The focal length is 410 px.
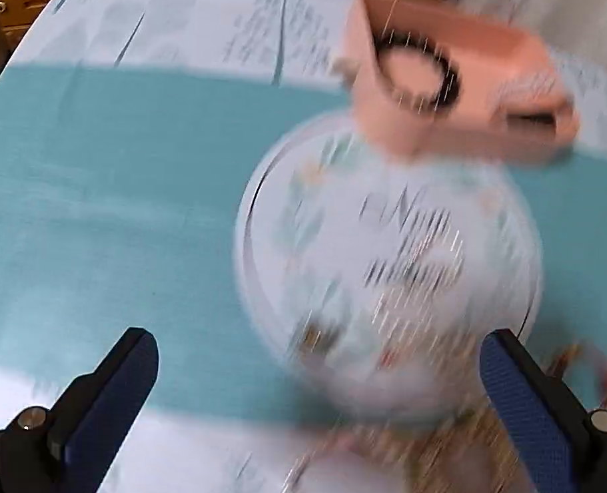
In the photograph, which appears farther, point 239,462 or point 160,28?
point 160,28

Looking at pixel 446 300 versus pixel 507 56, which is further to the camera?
pixel 507 56

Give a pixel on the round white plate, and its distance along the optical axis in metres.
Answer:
[264,195], 0.246 metres

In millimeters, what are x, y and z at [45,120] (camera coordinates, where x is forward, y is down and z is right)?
(246, -89, -189)

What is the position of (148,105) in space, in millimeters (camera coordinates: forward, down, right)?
(260, -97, -109)

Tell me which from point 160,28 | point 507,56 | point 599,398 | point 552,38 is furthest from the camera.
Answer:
point 552,38

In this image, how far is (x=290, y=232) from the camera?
0.787ft

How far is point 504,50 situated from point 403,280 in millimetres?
245

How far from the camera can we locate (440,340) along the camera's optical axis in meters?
0.227

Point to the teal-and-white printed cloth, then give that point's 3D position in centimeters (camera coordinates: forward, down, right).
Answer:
(103, 195), at (23.2, -3.0, -12.4)

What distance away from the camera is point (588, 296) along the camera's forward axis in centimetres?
25.1

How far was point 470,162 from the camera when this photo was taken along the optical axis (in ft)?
0.904

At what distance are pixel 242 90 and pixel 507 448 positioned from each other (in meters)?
0.295

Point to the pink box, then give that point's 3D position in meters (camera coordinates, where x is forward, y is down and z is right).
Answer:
[476,101], at (0.303, -0.119, 0.144)

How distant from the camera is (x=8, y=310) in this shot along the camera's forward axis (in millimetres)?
197

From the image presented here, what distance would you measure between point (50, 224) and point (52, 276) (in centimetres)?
3.4

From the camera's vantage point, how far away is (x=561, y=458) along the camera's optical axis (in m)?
0.062

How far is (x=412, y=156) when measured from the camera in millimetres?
264

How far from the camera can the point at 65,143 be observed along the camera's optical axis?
241 mm
